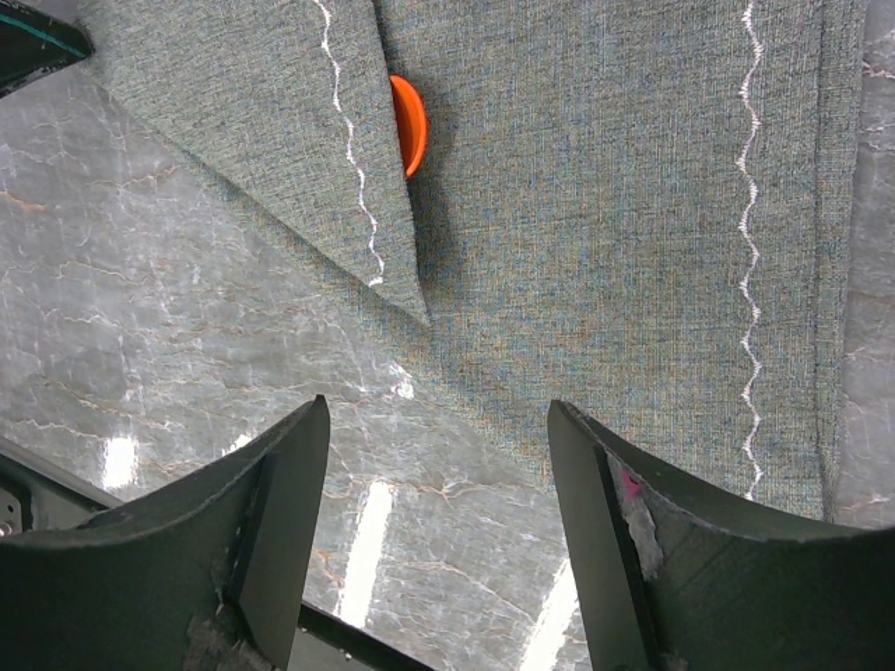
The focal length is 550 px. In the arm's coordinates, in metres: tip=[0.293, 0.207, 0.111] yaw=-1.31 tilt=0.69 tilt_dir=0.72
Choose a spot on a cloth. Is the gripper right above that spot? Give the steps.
Cloth: pixel (629, 192)
Spot straight below the gripper: (517, 329)
Error right in the picture: about 0.042 m
Error up in the picture: about 0.057 m
Picture right, in the arm's axes = (cos(yaw), sin(yaw)) = (cos(-1.31), sin(-1.31)) = (0.258, -0.966)
Picture up, in the arm's axes = (-sin(yaw), cos(yaw)) = (0.966, 0.258)
Move = error right * picture right + error up * picture up = 0.042 * (0.258, -0.966) + 0.057 * (0.966, 0.258) = (0.066, -0.026) m
Target = tip + move = (0.293, 0.207) + (0.066, -0.026) = (0.359, 0.181) m
Distance to move = sqrt(0.066^2 + (-0.026)^2) = 0.071 m
Lined up (within 0.02 m)? 0.071 >= 0.02, so no
